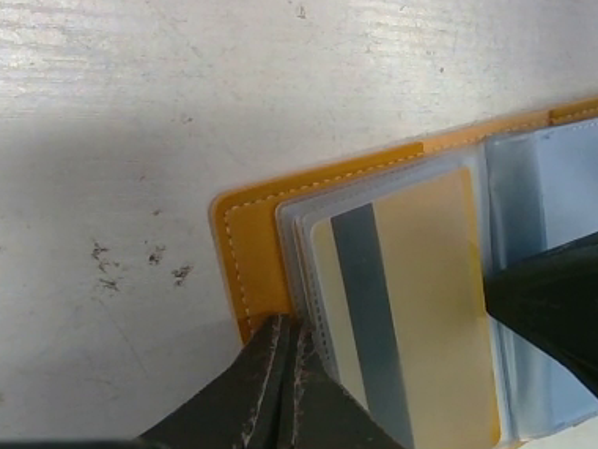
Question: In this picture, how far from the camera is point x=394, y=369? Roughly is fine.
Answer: The depth is 16 cm.

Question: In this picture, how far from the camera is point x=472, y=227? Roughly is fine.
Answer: The depth is 16 cm.

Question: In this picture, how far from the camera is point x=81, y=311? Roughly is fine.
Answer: The depth is 13 cm.

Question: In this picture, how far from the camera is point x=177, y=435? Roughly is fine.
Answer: The depth is 8 cm.

